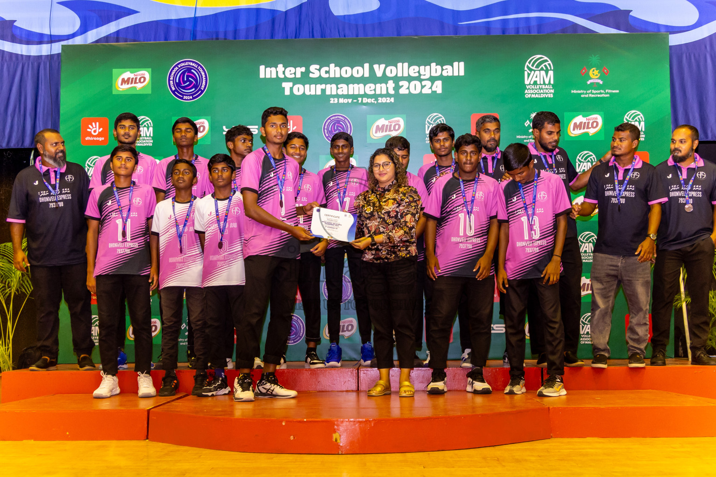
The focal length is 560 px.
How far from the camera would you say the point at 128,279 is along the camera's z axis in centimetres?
397

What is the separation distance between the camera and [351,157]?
17.8 feet

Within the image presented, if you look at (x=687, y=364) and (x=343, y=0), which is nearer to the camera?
(x=687, y=364)

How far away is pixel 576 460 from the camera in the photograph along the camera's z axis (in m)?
2.89

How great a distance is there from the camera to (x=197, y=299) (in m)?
3.98

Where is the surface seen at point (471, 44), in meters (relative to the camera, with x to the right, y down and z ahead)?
(1.10, -1.89, 5.42)

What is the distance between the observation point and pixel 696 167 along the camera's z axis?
4.44 meters

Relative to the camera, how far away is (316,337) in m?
4.62

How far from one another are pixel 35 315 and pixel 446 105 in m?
5.02

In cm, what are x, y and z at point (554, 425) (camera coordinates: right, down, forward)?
(119, 113, 338)

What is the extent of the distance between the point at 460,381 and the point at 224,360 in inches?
68.7

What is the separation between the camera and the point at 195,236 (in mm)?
4023

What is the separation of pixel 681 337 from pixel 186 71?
541cm

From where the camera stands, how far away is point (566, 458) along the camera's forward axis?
294 centimetres

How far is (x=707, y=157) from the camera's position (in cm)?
589

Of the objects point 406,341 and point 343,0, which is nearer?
point 406,341

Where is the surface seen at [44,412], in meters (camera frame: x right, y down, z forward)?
(-1.95, 1.08, 3.46)

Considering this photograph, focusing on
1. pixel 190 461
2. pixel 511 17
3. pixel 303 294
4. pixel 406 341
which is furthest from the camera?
pixel 511 17

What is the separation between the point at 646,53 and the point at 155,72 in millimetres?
4789

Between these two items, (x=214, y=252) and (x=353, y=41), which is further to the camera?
(x=353, y=41)

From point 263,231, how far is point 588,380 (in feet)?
8.77

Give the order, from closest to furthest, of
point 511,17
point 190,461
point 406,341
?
point 190,461 < point 406,341 < point 511,17

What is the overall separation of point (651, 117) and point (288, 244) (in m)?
3.87
